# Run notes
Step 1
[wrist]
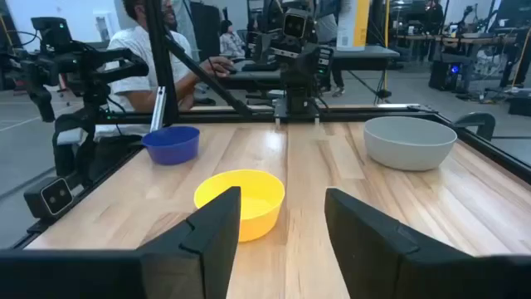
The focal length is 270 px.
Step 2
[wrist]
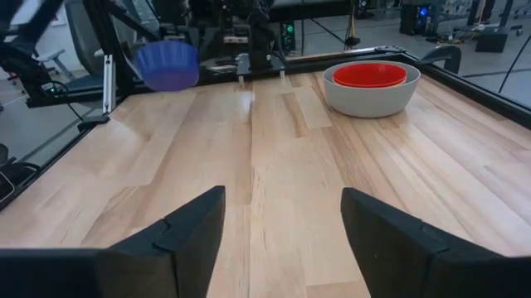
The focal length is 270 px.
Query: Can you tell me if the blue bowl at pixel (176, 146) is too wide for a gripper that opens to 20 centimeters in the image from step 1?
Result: no
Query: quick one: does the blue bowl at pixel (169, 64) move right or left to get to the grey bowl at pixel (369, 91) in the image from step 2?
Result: right
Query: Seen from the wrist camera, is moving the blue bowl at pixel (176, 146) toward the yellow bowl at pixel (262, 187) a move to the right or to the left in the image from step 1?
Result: right
